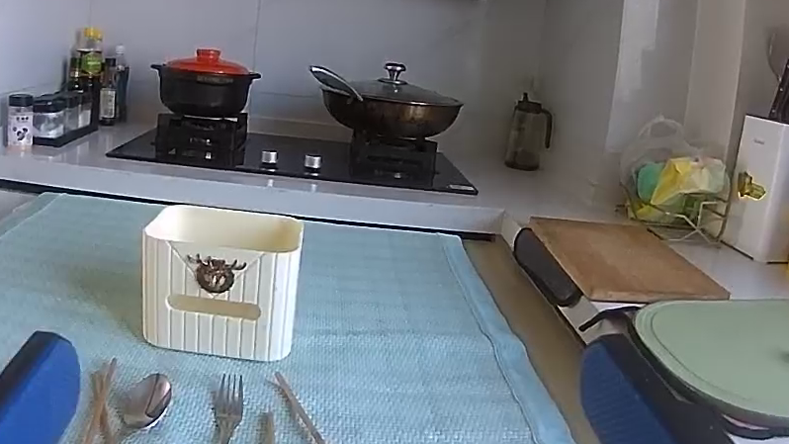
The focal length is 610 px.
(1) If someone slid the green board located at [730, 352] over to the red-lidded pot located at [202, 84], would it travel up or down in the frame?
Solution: Up
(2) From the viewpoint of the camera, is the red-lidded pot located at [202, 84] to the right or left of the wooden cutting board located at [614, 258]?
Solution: Left
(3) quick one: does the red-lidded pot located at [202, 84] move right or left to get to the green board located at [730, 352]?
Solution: Right
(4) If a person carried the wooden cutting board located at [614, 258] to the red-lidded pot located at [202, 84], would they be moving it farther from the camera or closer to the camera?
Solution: Farther
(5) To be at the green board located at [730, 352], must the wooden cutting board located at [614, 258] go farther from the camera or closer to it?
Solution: Closer
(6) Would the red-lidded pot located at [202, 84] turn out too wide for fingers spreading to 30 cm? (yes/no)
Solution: No
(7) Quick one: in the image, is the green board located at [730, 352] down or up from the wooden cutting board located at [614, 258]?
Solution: Down
